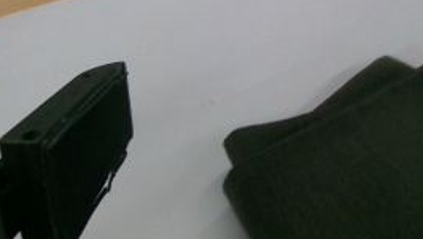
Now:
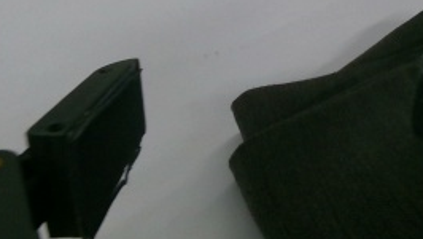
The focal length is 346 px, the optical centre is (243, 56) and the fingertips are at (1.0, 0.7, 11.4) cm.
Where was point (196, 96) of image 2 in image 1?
[194, 139]
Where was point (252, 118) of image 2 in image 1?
[238, 151]
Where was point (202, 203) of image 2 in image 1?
[200, 227]
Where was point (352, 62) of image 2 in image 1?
[323, 104]
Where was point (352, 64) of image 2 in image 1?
[323, 104]
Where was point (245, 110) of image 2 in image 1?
[235, 145]
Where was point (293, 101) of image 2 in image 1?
[273, 137]
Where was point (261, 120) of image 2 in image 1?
[247, 154]
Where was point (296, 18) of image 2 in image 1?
[276, 70]
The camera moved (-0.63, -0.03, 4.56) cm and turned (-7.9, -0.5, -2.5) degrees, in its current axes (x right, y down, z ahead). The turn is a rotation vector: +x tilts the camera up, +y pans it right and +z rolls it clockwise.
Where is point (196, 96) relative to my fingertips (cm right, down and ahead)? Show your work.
Same point in image 1: (194, 139)
Lens distortion: small
With the camera's turn undone = (194, 139) rotated by (7.9, 0.5, 2.5) degrees = (196, 88)
Shift in y = 88 - 96 = -8 px, too small to triangulate
Estimated depth: about 17.8 cm
Right of the camera = (x - centre x) * depth / focal length = (196 - 243) * 17.8 / 346 = -2.4 cm
Down from the camera = (y - centre y) * depth / focal length = (96 - 56) * 17.8 / 346 = 2.1 cm
From the fingertips = (right, down, depth) - fingertips = (-2.4, 2.1, 17.8) - (1.0, 0.7, 11.4) = (-3.4, 1.4, 6.4) cm
Would the fingertips close on that exact spot? no
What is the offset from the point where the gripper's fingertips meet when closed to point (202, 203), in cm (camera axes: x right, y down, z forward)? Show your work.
Same point in image 1: (200, 227)
Lens distortion: small
With the camera's turn undone = (200, 227) rotated by (7.9, 0.5, 2.5) degrees = (199, 169)
Shift in y = 169 - 203 = -34 px
Pixels from centre = 169 - 56 = 113 px
Depth = (focal length * move down - pixels from centre * move ahead) / shift = (346 * (-0.03) - 113 * 4.56) / (-34) = (-10.38 - 515.28) / (-34) = -525.66 / (-34) = 15.5 cm
Right of the camera = (x - centre x) * depth / focal length = (202 - 243) * 15.5 / 346 = -1.8 cm
Down from the camera = (y - centre y) * depth / focal length = (203 - 56) * 15.5 / 346 = 6.6 cm
From the fingertips = (right, down, depth) - fingertips = (-1.8, 6.6, 15.5) - (1.0, 0.7, 11.4) = (-2.8, 5.9, 4.1) cm
Would the fingertips close on that exact spot? no
